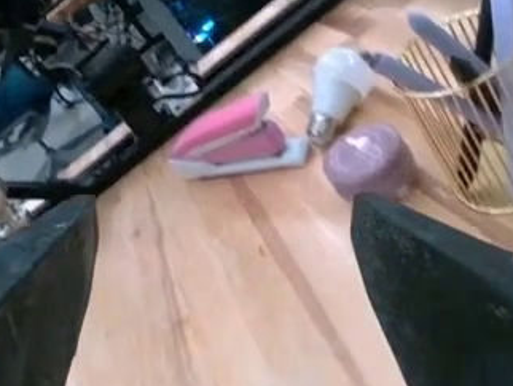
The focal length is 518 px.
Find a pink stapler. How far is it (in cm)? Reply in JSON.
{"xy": [229, 142], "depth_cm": 50.6}
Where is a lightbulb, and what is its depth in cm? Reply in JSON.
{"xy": [340, 83], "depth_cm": 46.8}
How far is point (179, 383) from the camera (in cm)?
38.2
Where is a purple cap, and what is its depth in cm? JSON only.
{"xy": [369, 157], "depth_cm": 37.6}
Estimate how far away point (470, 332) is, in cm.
7.3
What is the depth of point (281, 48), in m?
0.708
